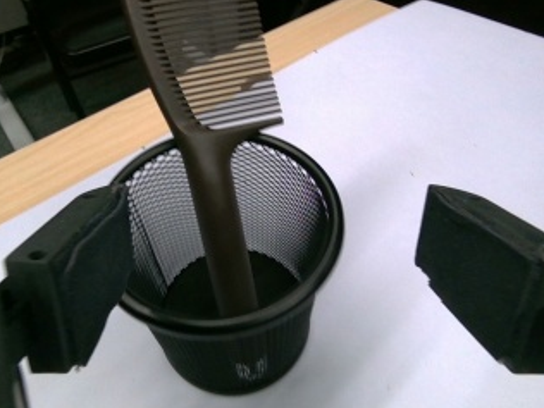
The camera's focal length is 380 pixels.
[request] Estimate how far pixel (512,52) lies from pixel (345,393) in the physical scene. (in centimetres) Number only.
[reply] 38.6
[request] Quick one: depth of pixel (57,86) in centimetres? Number only.
[reply] 145.9
[request] So how far away from us is pixel (376,205) in this picture in centimetres? Number only.
[reply] 26.3
[request] Depth to pixel (131,123), please. (in centimetres) Number only.
[reply] 34.4
[request] What is the direct line distance between pixel (57,86) and pixel (376,205) in centimetres? Number only.
[reply] 159.5
[request] So how far away from us is pixel (226,358) in this picture in centimetres? Number only.
[reply] 14.6
[request] Between pixel (512,52) and pixel (345,393), what's closest to the camera?
[reply] pixel (345,393)
